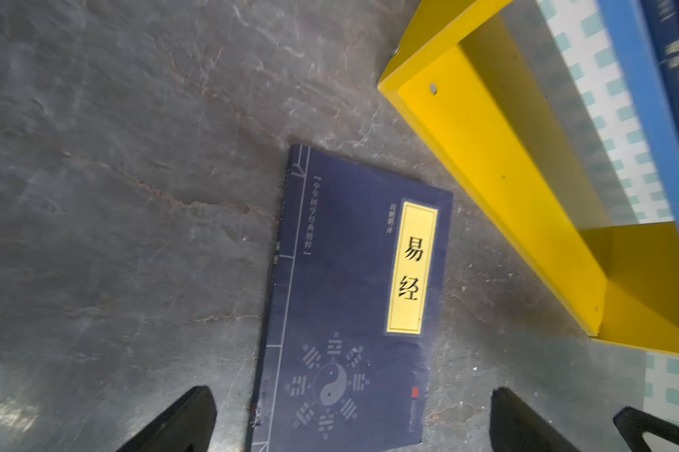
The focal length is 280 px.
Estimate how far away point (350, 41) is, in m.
0.219
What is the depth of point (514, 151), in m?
0.324
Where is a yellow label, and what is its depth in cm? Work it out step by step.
Location: (418, 217)
Edges: (402, 332), (421, 205)
Apparent size = sqrt((421 - 402)^2 + (332 - 205)^2) = 128 px
Real size: about 9.2 cm
Depth = focal length * real size / apparent size = 280 * 9.2 / 128 = 20.1 cm
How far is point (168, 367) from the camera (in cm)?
14.3
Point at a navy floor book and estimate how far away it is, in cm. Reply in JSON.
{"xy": [359, 259], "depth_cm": 19.8}
